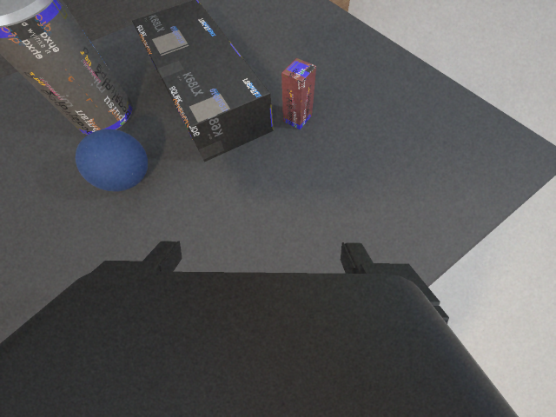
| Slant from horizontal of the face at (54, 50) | 90 degrees |
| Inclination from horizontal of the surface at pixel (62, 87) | 90 degrees |
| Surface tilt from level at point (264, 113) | 90 degrees |
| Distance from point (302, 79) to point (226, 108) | 73 mm |
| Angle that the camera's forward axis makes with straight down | 26 degrees |
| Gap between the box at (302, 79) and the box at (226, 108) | 16 mm |
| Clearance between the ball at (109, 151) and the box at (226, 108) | 45 mm |
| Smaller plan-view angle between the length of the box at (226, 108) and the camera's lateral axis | 61 degrees |
